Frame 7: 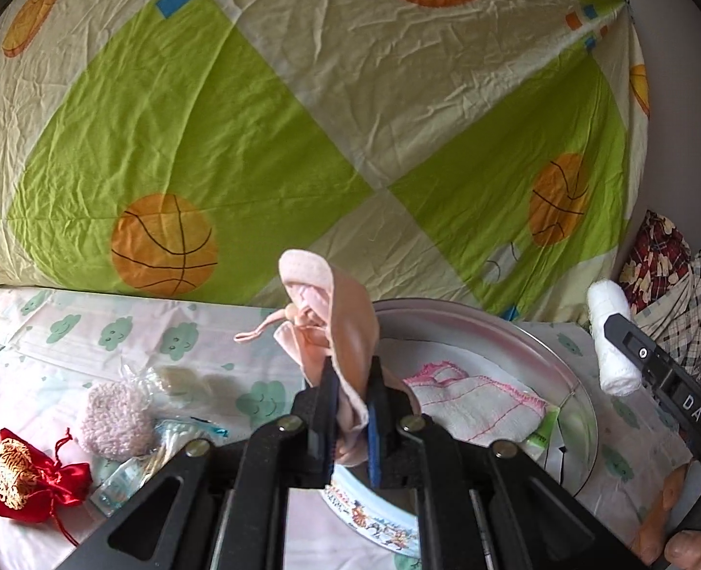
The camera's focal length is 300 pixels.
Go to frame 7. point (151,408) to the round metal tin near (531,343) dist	15.0 in
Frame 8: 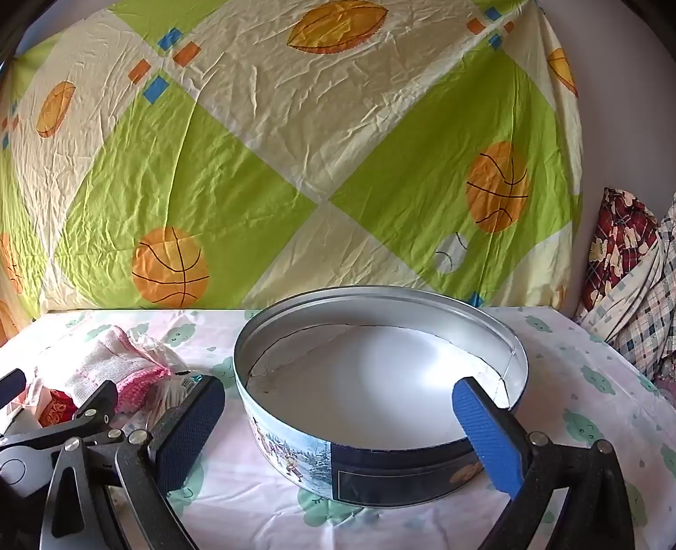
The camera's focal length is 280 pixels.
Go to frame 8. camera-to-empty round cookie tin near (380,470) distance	4.8 in
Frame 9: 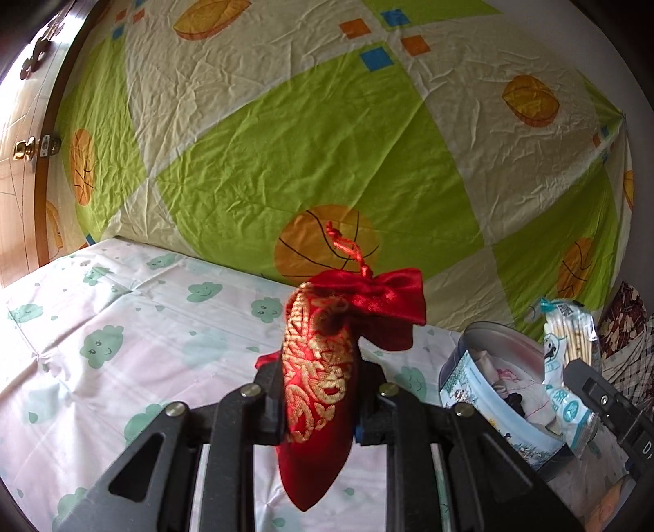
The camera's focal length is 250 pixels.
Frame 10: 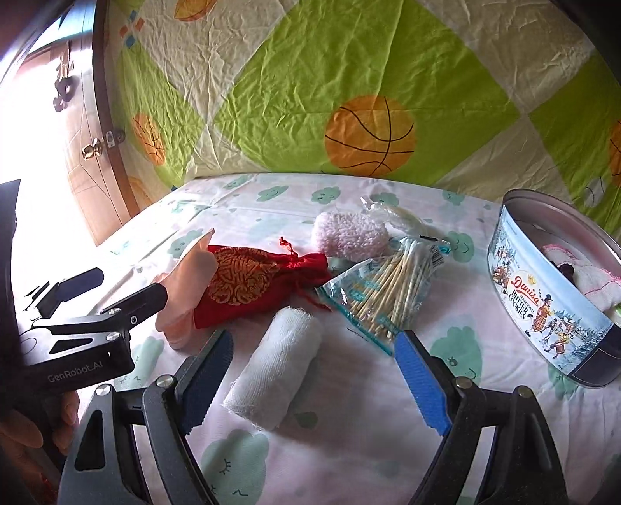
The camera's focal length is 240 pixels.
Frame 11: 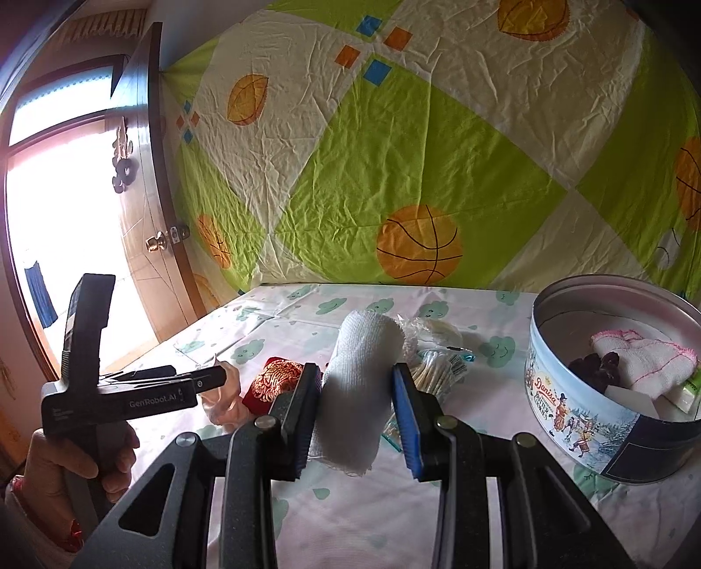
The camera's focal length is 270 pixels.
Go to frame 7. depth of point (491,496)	2.2 in
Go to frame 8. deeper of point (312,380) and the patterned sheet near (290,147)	The patterned sheet near (290,147)
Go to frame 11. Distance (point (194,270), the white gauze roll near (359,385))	35.2 in
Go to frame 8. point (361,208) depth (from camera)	15.7 in
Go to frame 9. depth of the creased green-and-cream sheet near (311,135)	11.4 in
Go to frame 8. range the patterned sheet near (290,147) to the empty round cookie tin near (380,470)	14.5 in
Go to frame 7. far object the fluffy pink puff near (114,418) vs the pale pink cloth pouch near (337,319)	The fluffy pink puff
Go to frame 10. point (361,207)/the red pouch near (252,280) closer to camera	The red pouch near (252,280)
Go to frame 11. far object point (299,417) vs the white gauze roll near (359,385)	The white gauze roll near (359,385)
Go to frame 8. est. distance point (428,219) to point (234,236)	11.7 in
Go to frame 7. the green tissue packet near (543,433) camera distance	7.9 in
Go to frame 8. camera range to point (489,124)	14.3 in
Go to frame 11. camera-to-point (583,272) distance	12.3 in
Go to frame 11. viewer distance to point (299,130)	16.0 in
